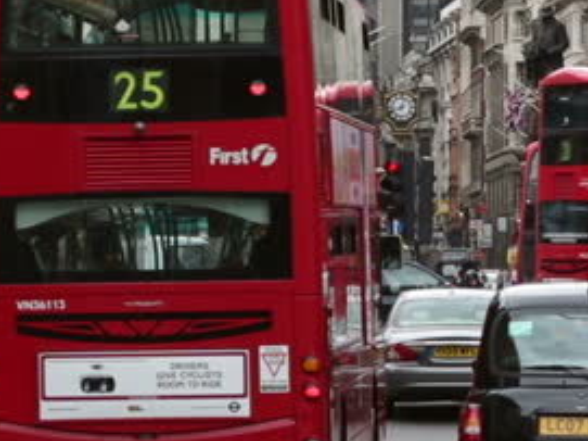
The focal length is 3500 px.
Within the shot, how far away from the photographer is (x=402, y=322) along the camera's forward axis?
38.3m

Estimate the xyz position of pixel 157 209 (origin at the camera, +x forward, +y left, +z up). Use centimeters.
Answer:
(2337, 91, 7)

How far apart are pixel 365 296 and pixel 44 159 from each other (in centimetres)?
444

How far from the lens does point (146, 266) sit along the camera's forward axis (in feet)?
76.5

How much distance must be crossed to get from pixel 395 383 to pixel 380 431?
800cm

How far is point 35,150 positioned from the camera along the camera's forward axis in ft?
76.6

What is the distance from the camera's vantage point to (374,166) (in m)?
29.0

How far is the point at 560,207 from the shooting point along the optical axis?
47.6m

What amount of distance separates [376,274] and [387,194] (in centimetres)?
504

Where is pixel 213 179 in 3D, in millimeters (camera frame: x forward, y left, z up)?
(23278, 534, 274)

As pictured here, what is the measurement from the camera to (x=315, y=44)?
2403cm

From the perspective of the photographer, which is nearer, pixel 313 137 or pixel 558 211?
pixel 313 137

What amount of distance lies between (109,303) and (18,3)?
7.21 ft

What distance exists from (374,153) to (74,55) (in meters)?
5.76

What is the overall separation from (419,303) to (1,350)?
1550 centimetres

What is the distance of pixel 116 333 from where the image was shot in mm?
23219

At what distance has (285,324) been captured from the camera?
23.2 meters

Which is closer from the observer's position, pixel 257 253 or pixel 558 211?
pixel 257 253

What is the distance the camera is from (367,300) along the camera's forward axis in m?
27.3

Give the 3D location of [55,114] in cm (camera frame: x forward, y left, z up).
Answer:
(2340, 160, 71)
